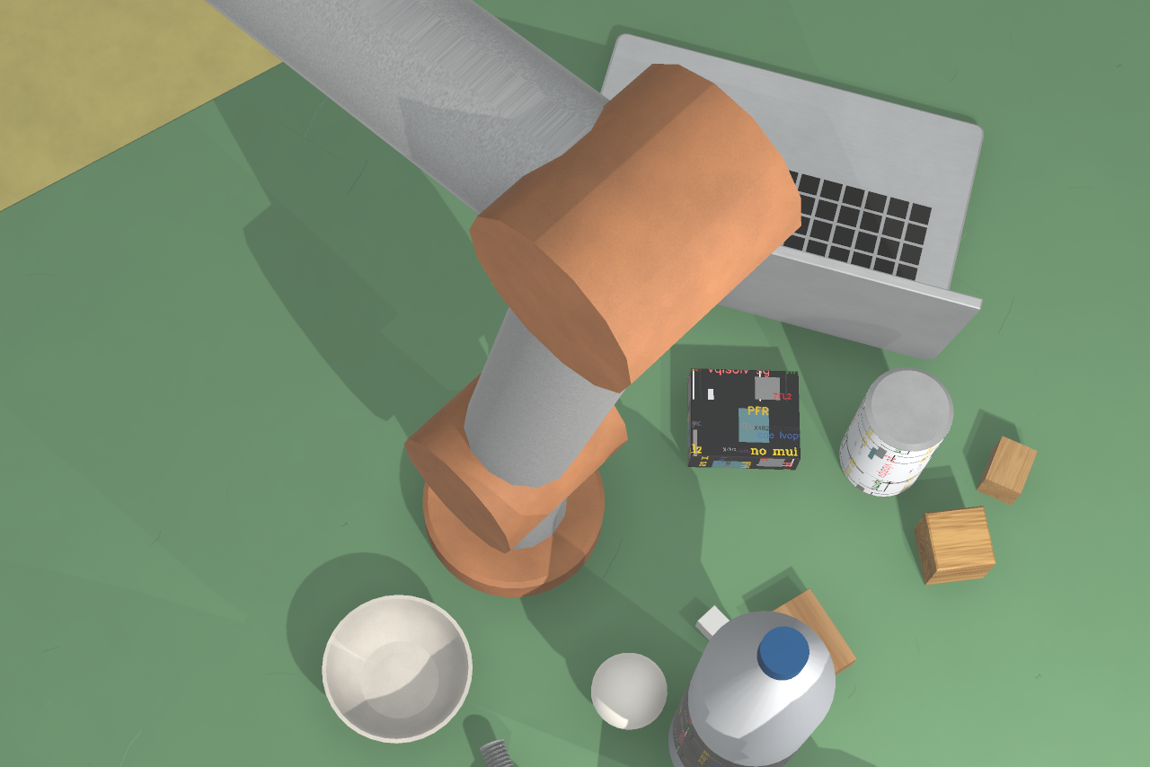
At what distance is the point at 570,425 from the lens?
3.781ft

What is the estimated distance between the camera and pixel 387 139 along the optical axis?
968mm

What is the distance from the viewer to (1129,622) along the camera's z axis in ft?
5.019

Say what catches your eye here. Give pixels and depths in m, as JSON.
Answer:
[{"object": "bottle", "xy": [753, 694], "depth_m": 1.224}, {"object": "cube", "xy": [712, 621], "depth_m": 1.497}]

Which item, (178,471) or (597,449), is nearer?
(597,449)

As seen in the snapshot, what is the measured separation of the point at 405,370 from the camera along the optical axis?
1.578 metres

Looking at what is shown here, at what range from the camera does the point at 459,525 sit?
1.498 m

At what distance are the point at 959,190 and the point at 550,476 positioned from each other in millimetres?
520

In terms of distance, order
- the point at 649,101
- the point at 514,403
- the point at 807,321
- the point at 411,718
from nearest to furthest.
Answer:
the point at 649,101 → the point at 514,403 → the point at 411,718 → the point at 807,321

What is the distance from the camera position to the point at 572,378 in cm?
104.7

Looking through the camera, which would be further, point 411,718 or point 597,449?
point 411,718

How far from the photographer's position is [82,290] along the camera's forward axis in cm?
159.0

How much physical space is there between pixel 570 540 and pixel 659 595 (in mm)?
86

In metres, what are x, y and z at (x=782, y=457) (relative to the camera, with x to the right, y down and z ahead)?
(0.161, 0.058, 1.535)

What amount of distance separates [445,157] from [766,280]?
1.929 ft

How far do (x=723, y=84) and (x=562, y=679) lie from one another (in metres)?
0.525

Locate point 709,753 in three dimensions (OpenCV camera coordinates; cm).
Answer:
(9.1, 25.2, 134.0)

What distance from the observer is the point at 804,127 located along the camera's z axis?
1.656 meters
